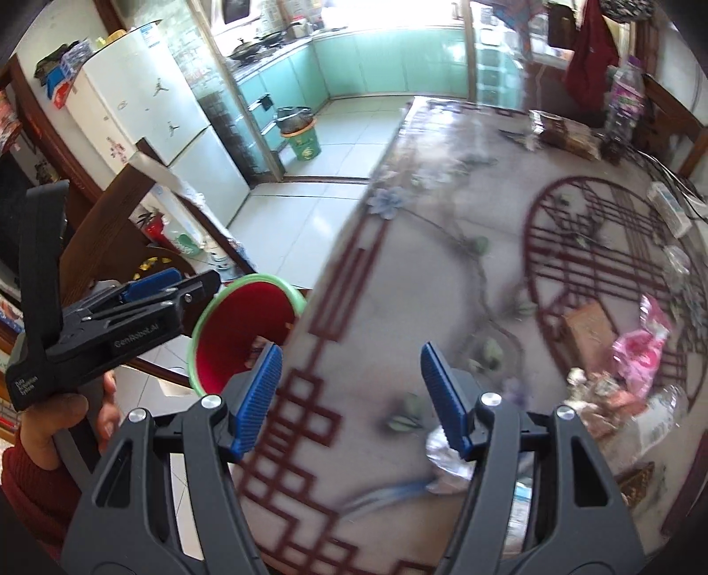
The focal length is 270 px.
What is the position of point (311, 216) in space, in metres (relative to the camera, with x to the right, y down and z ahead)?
(-0.234, -0.343, 1.516)

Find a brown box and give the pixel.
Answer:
(588, 327)

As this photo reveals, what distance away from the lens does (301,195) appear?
1.645m

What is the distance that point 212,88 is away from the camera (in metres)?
1.206

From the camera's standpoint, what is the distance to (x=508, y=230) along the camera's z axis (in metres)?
0.311

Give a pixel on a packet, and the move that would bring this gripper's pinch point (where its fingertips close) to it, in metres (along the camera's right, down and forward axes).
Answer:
[561,128], offset (0.412, -0.331, 0.226)

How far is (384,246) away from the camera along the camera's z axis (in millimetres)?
343

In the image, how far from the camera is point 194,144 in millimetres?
1249

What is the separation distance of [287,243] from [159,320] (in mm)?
1371

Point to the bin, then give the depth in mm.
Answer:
(234,336), 517 mm

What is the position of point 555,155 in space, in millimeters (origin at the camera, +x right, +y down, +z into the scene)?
(379, -226, 365)

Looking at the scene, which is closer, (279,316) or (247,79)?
(279,316)

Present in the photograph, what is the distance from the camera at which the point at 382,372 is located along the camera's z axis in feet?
0.857

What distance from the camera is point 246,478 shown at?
222mm

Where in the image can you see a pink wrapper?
(641, 349)

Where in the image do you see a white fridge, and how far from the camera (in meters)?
(146, 119), 0.906 meters

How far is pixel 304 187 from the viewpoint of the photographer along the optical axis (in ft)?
5.507

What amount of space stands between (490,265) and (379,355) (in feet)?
0.545

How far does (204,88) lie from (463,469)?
198.0 cm

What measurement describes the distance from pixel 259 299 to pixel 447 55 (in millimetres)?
2475

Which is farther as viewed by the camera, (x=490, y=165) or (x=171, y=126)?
(x=171, y=126)

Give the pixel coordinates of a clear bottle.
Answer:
[663, 416]

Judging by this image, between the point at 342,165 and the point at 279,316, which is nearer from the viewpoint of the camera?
the point at 279,316
